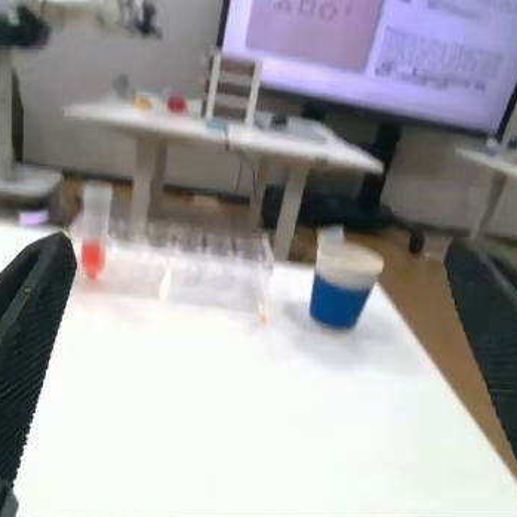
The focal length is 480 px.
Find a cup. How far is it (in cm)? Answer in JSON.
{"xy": [348, 268], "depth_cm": 53.6}
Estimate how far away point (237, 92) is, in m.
2.073
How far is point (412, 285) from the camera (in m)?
2.696
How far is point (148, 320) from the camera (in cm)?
54.1
